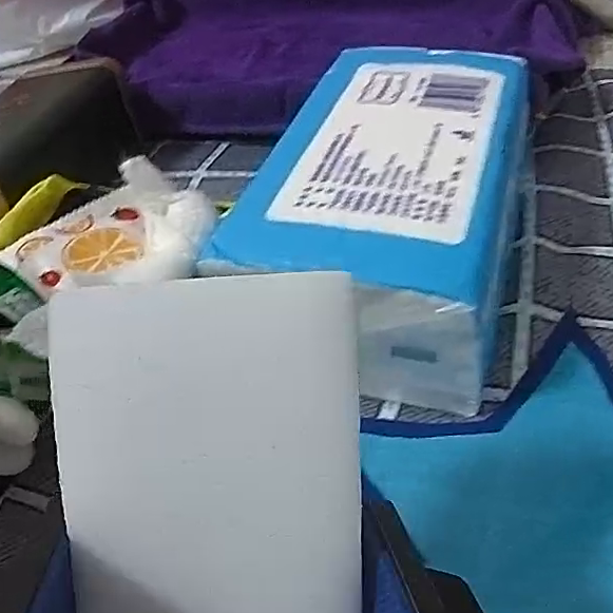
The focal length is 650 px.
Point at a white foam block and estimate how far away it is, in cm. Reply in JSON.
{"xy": [205, 404], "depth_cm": 10.2}
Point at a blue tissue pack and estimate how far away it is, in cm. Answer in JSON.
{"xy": [393, 175], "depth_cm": 20.4}
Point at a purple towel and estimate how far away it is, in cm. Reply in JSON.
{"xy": [228, 56], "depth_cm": 44.5}
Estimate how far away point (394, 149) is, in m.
0.213
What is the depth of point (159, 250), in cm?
21.3
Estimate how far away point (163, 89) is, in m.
0.350
